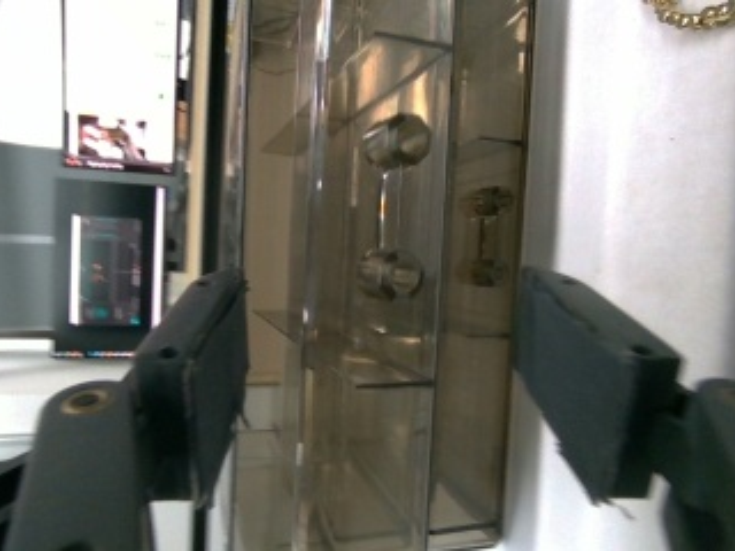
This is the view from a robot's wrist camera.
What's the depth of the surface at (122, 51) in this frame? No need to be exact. About 1.48 m.
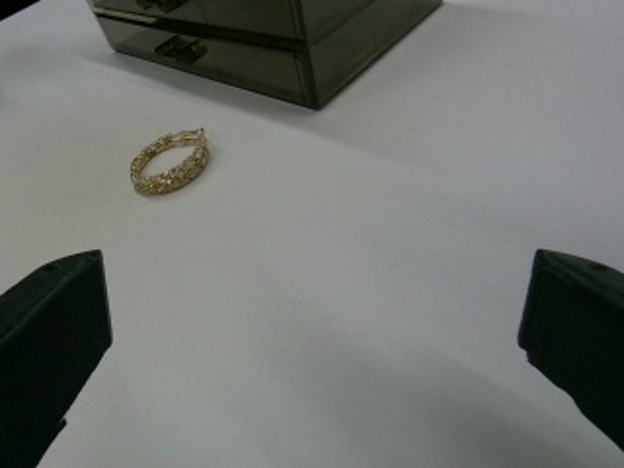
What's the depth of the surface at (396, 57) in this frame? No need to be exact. About 0.25 m.
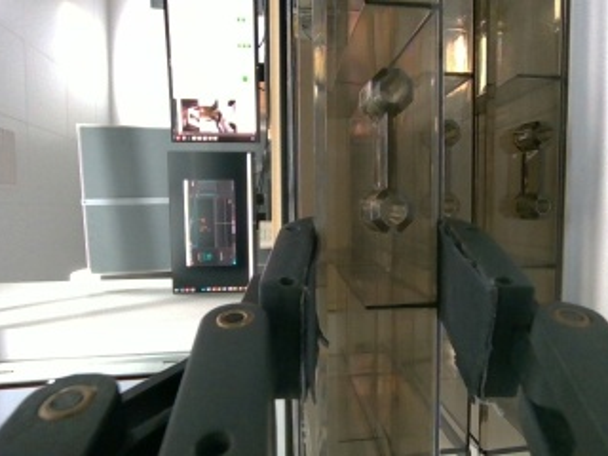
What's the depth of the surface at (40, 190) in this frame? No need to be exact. About 3.03 m.
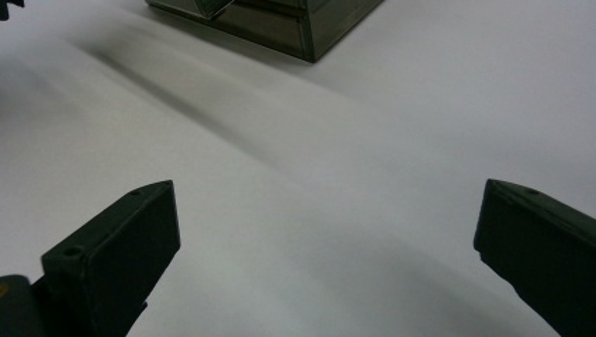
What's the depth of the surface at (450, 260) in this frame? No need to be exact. About 0.12 m.
